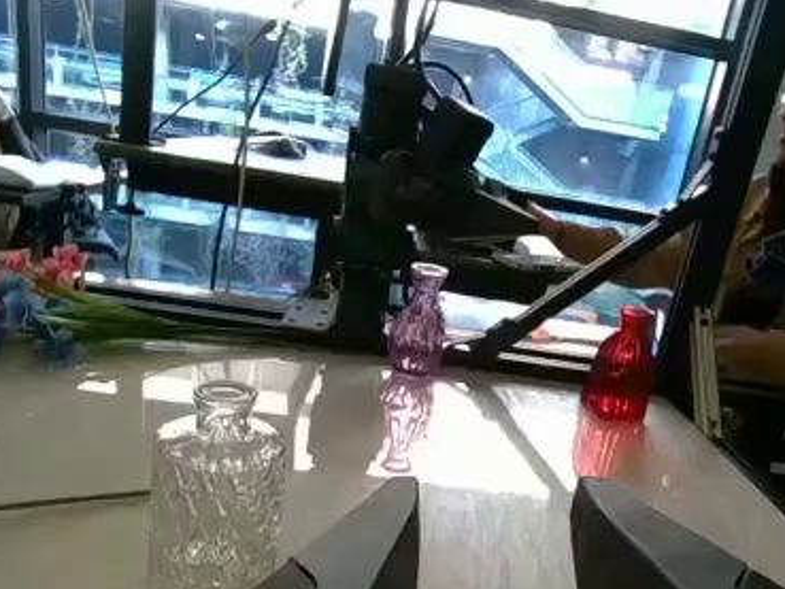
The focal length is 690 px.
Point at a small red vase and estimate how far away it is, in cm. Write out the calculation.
Location: (622, 381)
Endpoints: (598, 354), (654, 373)
Size in pixels = sqrt((654 - 598)^2 + (373 - 354)^2) = 59 px
Actual size ≈ 6.1 cm
Depth = focal length * actual size / size in pixels = 690 * 6.1 / 59 = 71.3 cm
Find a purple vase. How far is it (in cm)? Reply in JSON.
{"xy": [418, 334], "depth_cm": 67.9}
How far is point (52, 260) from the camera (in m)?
0.688
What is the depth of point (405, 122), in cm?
61.4
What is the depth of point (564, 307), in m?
0.777
